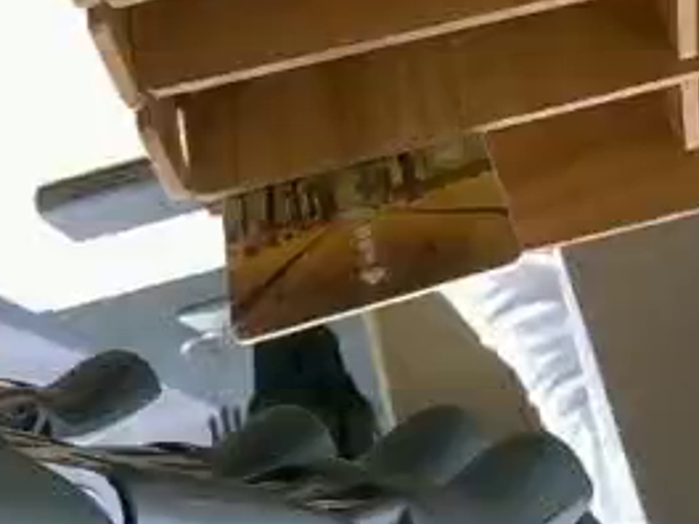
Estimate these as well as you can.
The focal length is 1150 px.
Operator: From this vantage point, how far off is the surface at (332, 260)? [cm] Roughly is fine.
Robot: ~21 cm.
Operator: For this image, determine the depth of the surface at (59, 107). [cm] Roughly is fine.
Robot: ~45 cm.
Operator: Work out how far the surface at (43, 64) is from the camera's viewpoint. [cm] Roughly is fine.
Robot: ~41 cm.
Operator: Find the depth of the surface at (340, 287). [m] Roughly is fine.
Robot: ~0.21 m.
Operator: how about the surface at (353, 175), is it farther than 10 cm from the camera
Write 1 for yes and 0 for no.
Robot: 1
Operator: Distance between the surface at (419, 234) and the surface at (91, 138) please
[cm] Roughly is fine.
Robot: ~30 cm.
